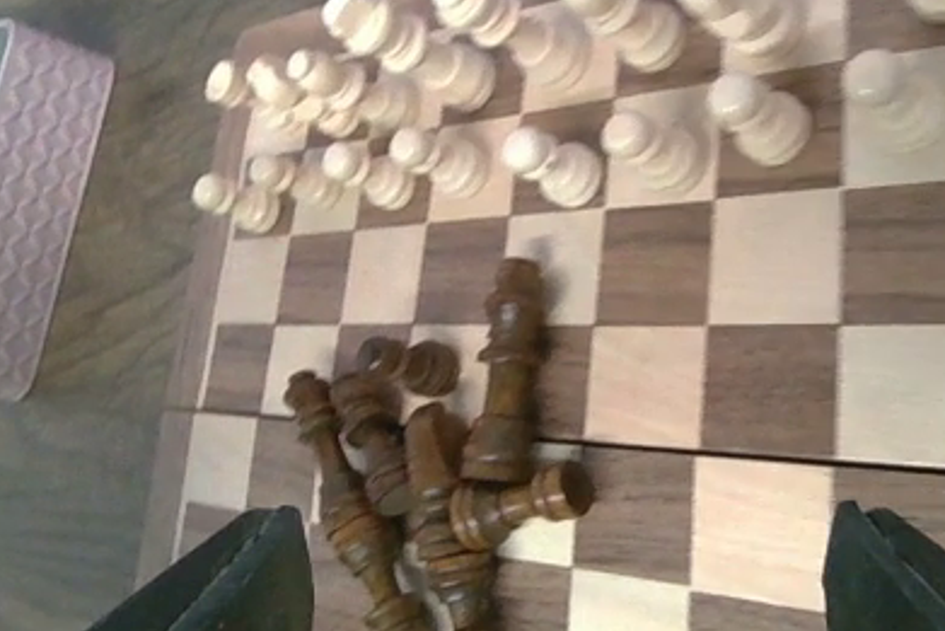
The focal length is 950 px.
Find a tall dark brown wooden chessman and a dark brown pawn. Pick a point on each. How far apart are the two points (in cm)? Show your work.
Tall dark brown wooden chessman: at (366, 540), depth: about 24.0 cm
Dark brown pawn: at (484, 513), depth: about 21.9 cm
Offset across the image: about 3.4 cm
Depth offset = 24.0 - 21.9 = 2.1 cm
Total distance = sqrt(offset across the image^2 + depth offset^2) = sqrt(3.4^2 + 2.1^2) = 4.0 cm
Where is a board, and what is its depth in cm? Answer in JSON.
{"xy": [793, 332], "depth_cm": 20.2}
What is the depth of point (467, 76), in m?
0.27
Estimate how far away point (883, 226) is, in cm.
19.6
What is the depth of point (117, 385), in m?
0.40
